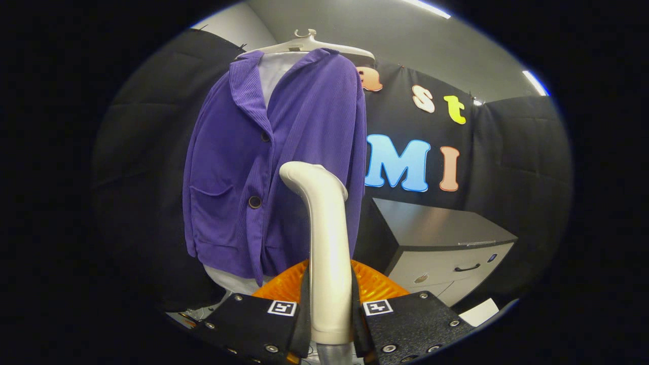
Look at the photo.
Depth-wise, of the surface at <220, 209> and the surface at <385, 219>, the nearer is the surface at <220, 209>.
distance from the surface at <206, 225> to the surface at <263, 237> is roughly 14 centimetres
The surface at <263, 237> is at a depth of 25 centimetres.
